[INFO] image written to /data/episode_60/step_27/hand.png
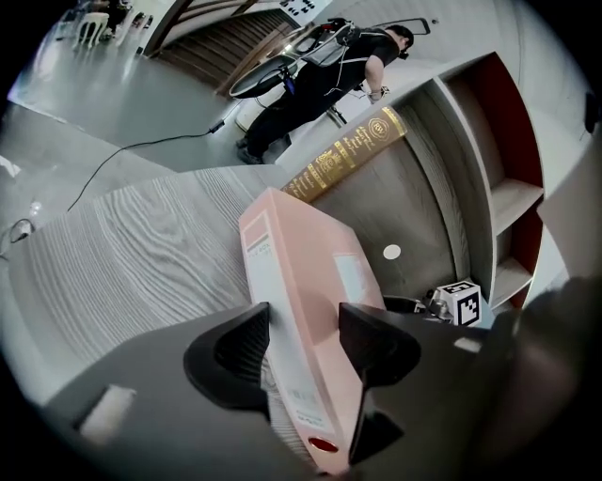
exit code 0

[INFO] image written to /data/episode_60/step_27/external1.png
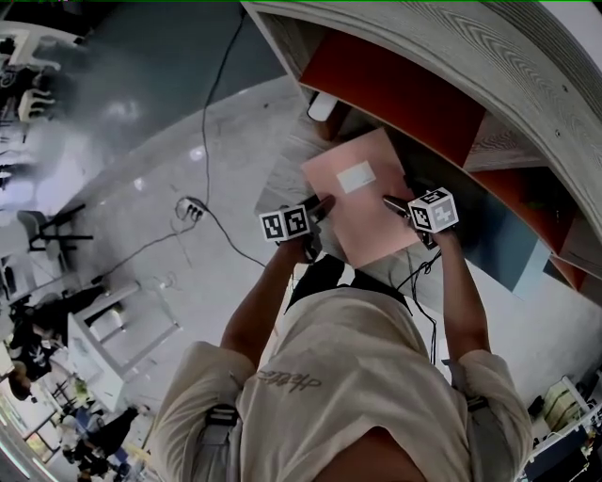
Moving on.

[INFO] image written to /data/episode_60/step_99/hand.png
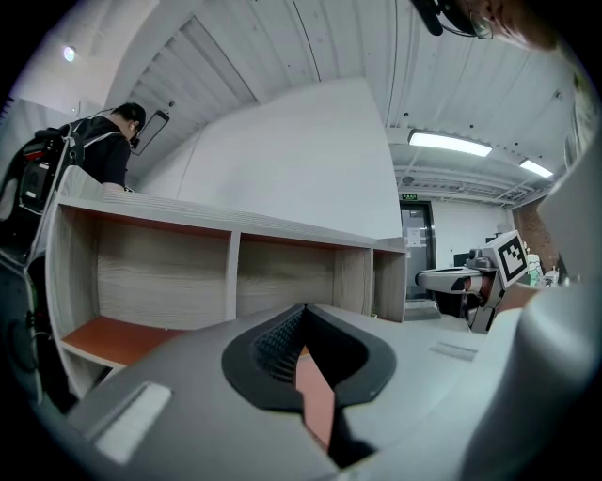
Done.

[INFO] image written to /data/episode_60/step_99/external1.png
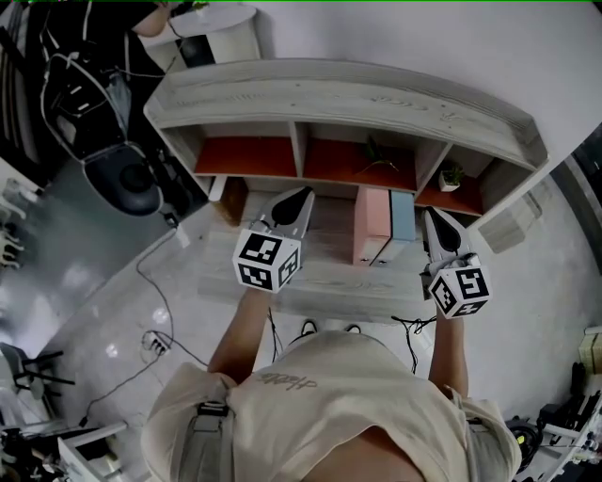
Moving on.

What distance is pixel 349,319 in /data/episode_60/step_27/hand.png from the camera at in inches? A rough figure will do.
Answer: 3 inches
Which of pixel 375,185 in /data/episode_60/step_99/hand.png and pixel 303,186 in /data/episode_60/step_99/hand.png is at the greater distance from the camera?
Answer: pixel 303,186 in /data/episode_60/step_99/hand.png
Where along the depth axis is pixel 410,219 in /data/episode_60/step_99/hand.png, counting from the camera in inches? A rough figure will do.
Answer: 114 inches
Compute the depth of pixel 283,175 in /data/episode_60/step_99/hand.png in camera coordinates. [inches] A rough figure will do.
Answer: 32 inches
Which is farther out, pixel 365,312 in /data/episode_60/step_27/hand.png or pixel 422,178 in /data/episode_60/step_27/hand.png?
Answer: pixel 422,178 in /data/episode_60/step_27/hand.png
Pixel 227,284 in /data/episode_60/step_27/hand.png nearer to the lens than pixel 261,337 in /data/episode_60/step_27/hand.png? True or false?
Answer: false
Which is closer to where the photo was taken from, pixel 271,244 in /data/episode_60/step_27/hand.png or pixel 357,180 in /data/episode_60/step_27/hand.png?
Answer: pixel 271,244 in /data/episode_60/step_27/hand.png
